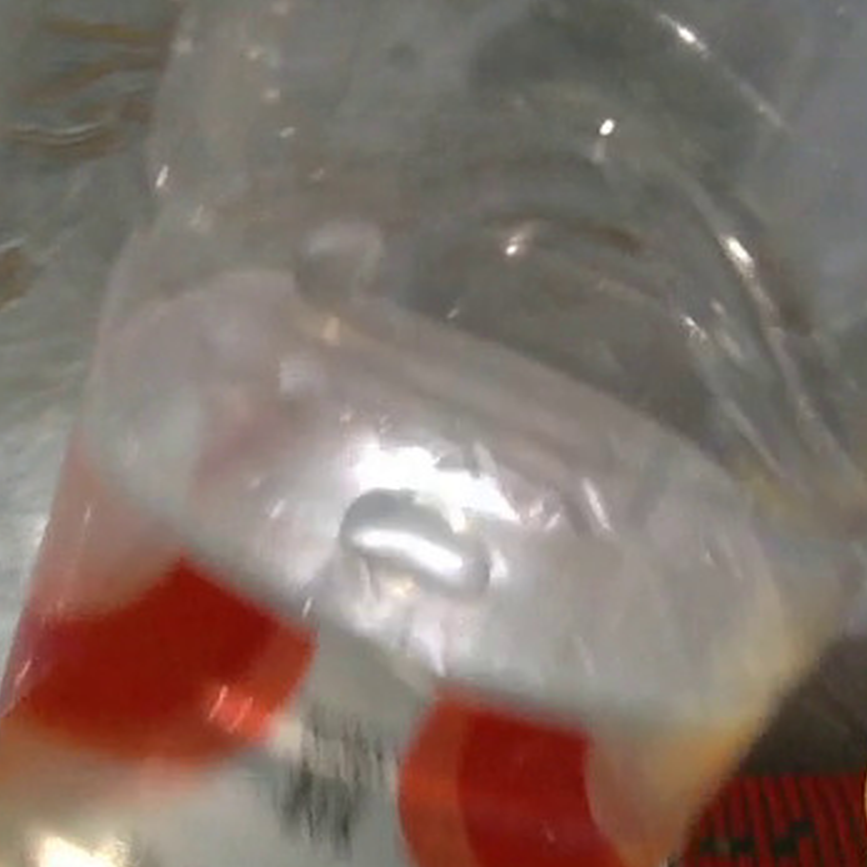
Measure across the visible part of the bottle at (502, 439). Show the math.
Actual size: about 9.8 cm
Endpoints: (100, 331), (853, 534)
Size in the image = sqrt((853 - 100)^2 + (534 - 331)^2) = 780 px
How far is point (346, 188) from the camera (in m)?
0.12
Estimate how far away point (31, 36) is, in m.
0.12
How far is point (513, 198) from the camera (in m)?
0.11
